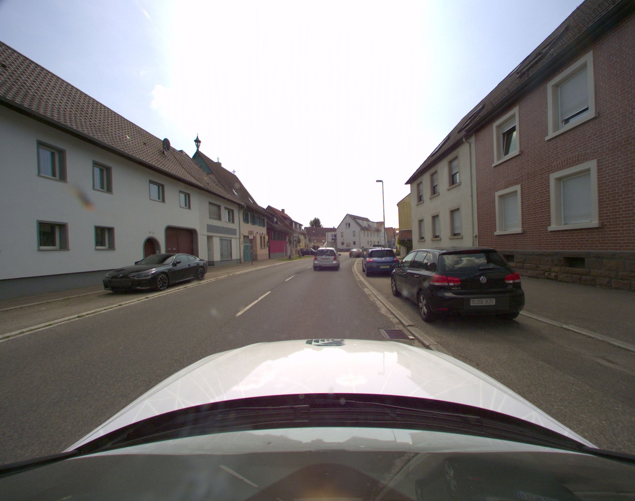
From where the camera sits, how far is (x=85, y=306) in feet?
21.4

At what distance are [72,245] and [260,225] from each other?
21.8 metres

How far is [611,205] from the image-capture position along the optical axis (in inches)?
244

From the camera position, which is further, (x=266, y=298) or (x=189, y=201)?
(x=189, y=201)

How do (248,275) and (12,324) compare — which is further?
(248,275)

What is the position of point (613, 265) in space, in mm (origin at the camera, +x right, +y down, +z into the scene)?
(7574, 422, 6168)

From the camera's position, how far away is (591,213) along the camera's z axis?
6.67 meters

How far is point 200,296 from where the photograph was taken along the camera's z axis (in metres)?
7.97

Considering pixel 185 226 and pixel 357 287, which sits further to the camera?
pixel 185 226

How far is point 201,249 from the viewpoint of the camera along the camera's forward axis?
58.4 ft

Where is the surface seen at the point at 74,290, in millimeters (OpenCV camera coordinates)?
(-9346, 1557, 8959)

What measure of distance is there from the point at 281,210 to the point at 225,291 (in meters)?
47.5

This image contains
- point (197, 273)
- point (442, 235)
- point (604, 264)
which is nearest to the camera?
point (604, 264)

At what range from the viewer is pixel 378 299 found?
714 cm

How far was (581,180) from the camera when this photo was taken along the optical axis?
7080mm

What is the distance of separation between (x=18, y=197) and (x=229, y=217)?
15502 mm

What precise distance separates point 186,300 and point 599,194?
1224 centimetres

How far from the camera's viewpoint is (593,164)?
6575 millimetres

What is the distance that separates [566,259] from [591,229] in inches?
47.0

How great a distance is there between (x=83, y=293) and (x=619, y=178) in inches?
655

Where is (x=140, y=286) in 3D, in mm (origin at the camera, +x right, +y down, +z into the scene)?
(-6405, 1305, 8362)

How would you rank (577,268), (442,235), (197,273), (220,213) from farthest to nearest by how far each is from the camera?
1. (220,213)
2. (442,235)
3. (197,273)
4. (577,268)

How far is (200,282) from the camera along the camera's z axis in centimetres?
1110
